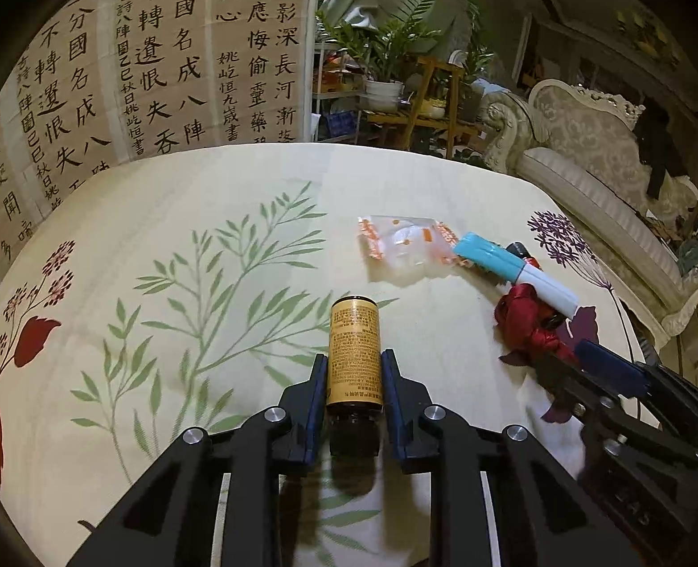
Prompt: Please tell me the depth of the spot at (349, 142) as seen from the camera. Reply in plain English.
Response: I'd estimate 129.1cm.

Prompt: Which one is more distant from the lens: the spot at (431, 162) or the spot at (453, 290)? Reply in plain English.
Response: The spot at (431, 162) sits farther back.

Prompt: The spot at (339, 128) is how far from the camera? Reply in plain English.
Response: Close to 120.3cm.

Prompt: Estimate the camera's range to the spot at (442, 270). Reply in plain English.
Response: Looks like 18.0cm.

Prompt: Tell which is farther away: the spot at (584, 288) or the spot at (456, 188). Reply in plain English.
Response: Farther: the spot at (456, 188)

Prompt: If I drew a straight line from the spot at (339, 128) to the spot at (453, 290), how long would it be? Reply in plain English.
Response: Roughly 129.8cm in a straight line.

